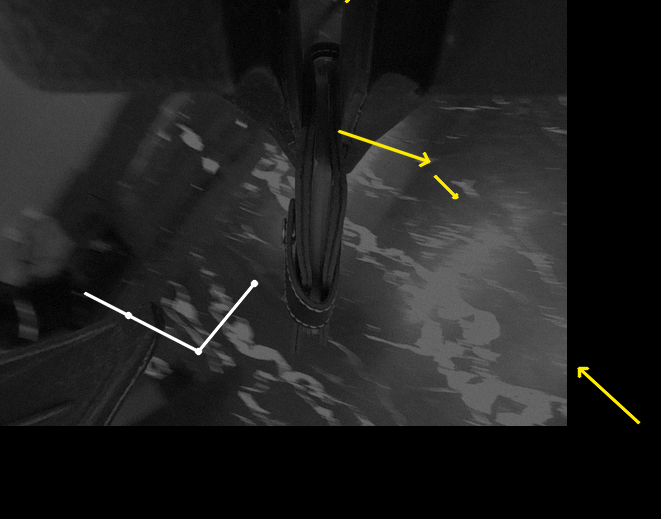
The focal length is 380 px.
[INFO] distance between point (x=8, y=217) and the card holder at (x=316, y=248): 0.46 m.
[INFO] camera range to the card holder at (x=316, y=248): 0.13 m.
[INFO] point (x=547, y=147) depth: 0.23 m.
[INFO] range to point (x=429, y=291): 0.27 m.
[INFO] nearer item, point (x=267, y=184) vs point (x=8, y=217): Point (x=267, y=184).
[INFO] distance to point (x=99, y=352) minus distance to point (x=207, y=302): -0.22 m.
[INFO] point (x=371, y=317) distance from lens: 0.29 m.
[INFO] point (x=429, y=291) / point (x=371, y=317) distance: 0.05 m.
